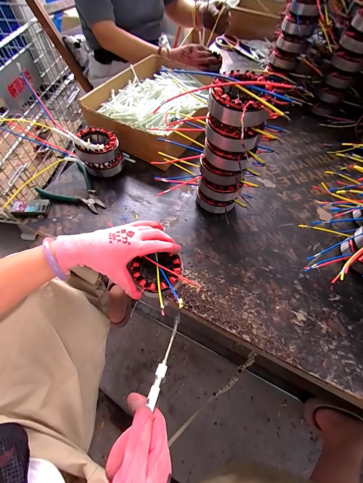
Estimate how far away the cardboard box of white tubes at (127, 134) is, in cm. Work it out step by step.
Endpoints: (110, 79), (168, 168)
Physical size ≈ 27.4 cm
Size in the image = √((168 − 110)² + (168 − 79)²) = 106 px
Focal length ≈ 220 px
Depth = focal length × physical size ÷ size in the image = 220 × 27.4 ÷ 106 = 56.9 cm
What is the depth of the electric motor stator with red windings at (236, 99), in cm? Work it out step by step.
Endpoints: (208, 110), (268, 110)
Physical size ≈ 8.1 cm
Size in the image = 268 − 208 = 60 px
Depth = focal length × physical size ÷ size in the image = 220 × 8.1 ÷ 60 = 29.7 cm
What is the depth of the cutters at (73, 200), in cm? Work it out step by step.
Endpoints: (75, 162), (104, 208)
Physical size ≈ 11.8 cm
Size in the image = √((104 − 75)² + (208 − 162)²) = 54 px
Depth = focal length × physical size ÷ size in the image = 220 × 11.8 ÷ 54 = 48.1 cm
